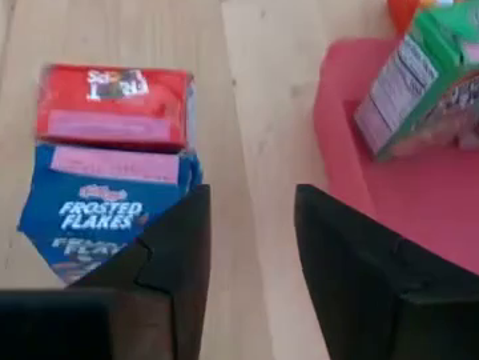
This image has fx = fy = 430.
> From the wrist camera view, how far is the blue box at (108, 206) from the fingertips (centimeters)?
8.4
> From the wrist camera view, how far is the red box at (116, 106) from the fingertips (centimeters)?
10.7
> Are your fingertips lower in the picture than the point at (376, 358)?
no
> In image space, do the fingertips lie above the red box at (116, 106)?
no
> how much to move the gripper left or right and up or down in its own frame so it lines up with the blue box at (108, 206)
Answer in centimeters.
left: 5.1, then down: 3.5
